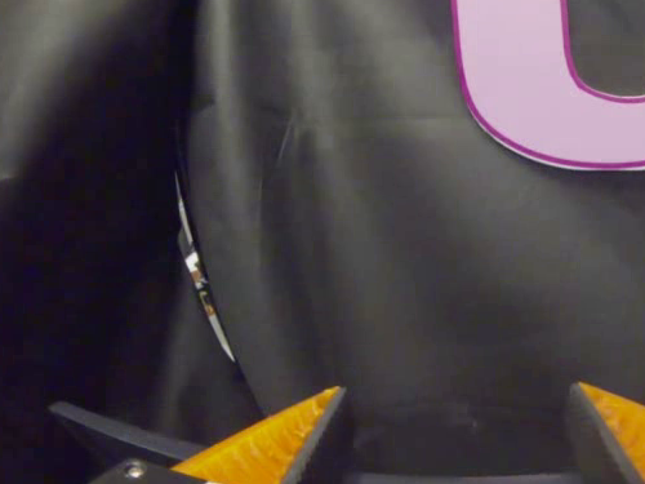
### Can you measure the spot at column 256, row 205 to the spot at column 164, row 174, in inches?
3.7 inches

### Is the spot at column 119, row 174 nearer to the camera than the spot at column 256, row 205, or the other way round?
the spot at column 119, row 174

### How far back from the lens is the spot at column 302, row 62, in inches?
12.9 inches

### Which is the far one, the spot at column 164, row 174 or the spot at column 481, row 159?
the spot at column 164, row 174

